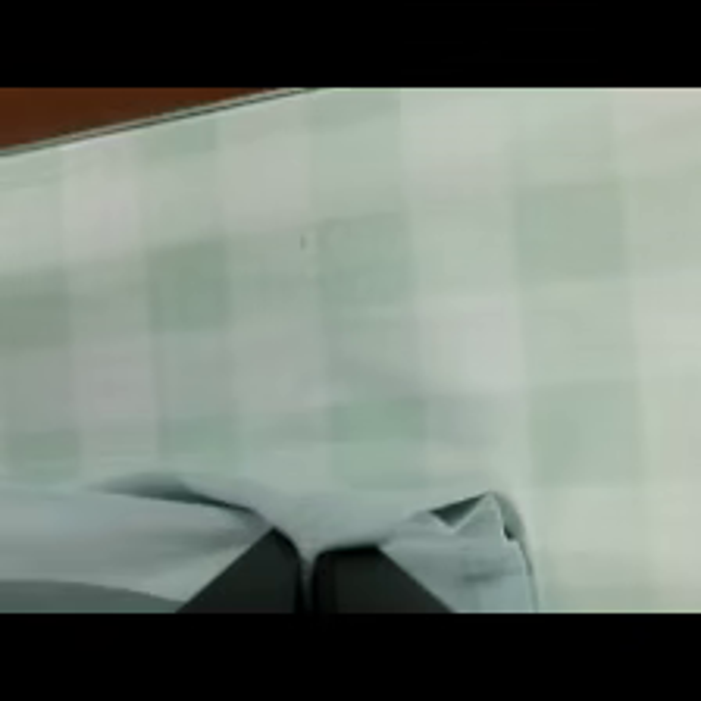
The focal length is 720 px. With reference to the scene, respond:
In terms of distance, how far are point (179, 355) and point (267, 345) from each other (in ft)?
0.131

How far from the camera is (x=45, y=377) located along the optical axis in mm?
328

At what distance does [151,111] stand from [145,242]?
57 millimetres

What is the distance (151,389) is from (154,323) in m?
0.029

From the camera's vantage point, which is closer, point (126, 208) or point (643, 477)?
point (643, 477)

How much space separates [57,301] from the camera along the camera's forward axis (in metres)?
0.327

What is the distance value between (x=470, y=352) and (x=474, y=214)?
5.4cm

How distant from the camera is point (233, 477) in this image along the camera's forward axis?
302 millimetres

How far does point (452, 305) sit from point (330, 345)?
51 mm

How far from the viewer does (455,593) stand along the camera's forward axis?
0.264 metres

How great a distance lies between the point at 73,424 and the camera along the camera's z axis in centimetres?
32.4

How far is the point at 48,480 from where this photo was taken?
327mm

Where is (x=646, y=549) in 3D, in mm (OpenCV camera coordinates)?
(122, 57, 256)

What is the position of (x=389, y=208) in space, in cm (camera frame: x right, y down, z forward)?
(3.4, -7.3, 28.8)

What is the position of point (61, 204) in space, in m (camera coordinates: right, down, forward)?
(-0.111, -0.085, 0.329)

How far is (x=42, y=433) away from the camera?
328 millimetres

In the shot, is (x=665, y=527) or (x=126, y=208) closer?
(x=665, y=527)

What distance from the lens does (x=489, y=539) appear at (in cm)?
26.8

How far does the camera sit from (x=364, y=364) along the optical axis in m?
0.288

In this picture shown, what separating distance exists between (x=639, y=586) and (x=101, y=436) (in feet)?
0.738
